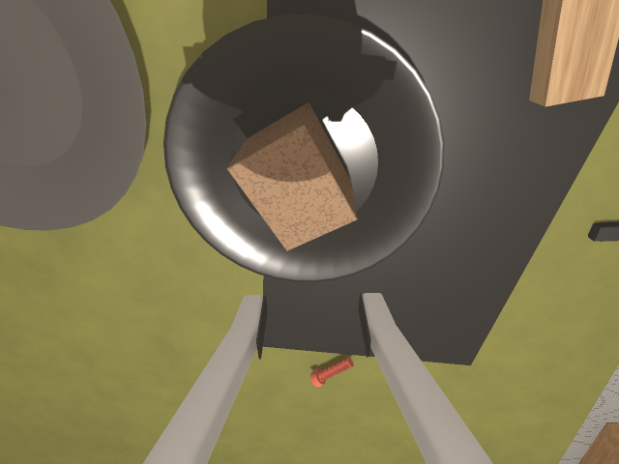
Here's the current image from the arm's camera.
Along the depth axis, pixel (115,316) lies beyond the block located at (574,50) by seven inches.
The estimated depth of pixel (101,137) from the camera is ten inches.
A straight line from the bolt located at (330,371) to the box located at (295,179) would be eleven inches long.
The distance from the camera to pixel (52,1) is eight inches.
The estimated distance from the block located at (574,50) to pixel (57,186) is fifteen inches.
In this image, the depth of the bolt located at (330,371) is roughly fifteen inches.
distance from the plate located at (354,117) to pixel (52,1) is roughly eight inches
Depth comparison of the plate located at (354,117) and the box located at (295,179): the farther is the plate.
